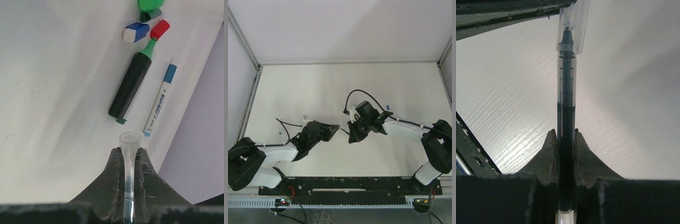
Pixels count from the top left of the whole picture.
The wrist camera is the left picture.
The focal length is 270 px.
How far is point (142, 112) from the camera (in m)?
0.395
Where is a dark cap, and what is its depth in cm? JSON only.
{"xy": [150, 14], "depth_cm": 26.1}
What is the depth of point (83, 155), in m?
0.266
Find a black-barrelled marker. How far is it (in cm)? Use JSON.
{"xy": [130, 84], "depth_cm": 28.1}
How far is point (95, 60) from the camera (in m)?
0.220
